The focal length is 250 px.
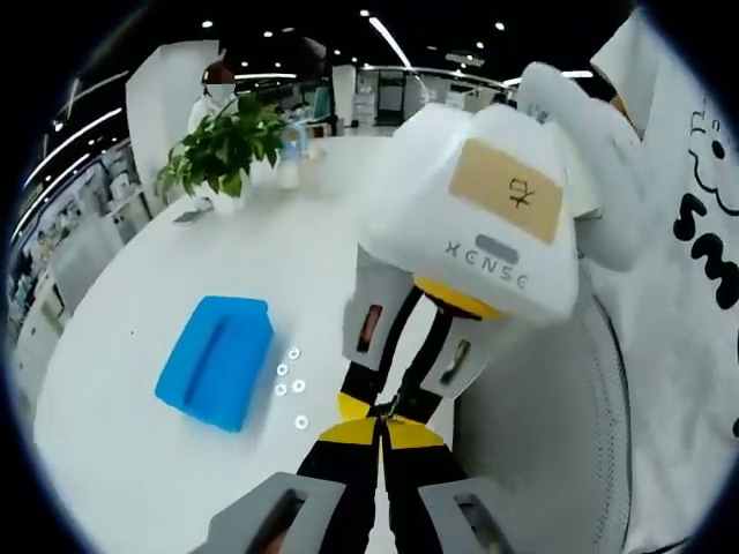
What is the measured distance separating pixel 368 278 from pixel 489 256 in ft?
0.21

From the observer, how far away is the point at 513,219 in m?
0.06

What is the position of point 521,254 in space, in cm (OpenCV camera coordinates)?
(4.0, -1.3, 6.1)

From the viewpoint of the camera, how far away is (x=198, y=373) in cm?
25.9

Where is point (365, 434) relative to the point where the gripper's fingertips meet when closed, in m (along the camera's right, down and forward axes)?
(-0.011, -0.003, -0.026)

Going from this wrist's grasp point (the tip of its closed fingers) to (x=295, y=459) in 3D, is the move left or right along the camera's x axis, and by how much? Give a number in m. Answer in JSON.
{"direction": "left", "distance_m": 0.099}

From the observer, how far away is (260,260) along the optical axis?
43.3 centimetres

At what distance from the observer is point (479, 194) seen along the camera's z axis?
6.0cm

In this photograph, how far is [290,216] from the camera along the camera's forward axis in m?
0.55

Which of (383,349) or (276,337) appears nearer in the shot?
(383,349)

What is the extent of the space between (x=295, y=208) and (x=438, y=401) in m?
0.60

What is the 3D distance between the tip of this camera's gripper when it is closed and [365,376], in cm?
2.5

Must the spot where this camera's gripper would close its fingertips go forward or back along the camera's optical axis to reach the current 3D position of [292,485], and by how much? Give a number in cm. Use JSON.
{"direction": "back", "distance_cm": 6.6}

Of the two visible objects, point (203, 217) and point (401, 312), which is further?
point (203, 217)

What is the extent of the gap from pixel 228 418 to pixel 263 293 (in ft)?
0.73

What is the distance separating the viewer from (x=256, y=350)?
10.75 inches

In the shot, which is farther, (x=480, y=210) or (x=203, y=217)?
(x=203, y=217)

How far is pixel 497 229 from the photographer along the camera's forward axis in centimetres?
6.1

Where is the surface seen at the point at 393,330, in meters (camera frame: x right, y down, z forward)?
(0.005, 0.016, 0.123)

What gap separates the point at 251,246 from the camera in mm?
466

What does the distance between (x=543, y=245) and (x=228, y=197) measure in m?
0.74

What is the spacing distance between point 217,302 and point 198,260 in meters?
0.25

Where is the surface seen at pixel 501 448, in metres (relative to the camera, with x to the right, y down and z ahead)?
(0.130, 0.165, 0.209)

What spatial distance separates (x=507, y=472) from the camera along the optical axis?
18.4 cm

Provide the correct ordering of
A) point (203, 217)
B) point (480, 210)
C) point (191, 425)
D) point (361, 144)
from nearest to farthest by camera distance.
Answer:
point (480, 210) → point (191, 425) → point (203, 217) → point (361, 144)

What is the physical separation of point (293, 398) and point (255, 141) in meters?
0.58

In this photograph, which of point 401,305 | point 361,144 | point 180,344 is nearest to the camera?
point 401,305
